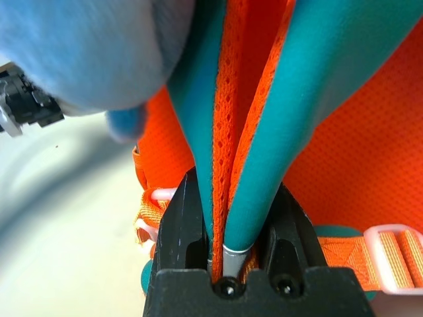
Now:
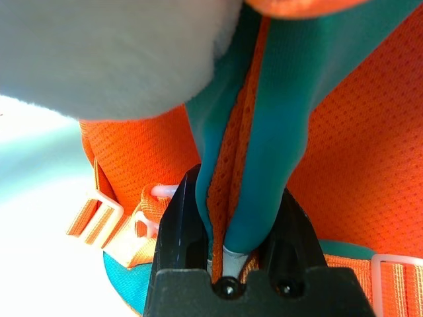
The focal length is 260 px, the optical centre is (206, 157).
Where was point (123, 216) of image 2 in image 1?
hidden
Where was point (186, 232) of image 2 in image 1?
on the gripper
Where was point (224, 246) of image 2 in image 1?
moved
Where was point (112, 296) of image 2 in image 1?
hidden
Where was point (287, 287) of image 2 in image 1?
on the gripper
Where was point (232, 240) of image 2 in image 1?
moved
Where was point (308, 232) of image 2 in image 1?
on the gripper
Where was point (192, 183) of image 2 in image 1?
on the gripper
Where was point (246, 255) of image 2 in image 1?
moved
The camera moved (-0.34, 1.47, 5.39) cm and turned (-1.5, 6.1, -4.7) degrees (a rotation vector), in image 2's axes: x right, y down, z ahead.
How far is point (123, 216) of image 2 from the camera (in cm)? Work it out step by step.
In image 1: hidden, so can't triangulate
Depth ≈ 15.2 cm
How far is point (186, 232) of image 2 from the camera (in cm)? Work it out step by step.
In image 1: it moves with the camera, so can't triangulate
Depth ≈ 7.8 cm
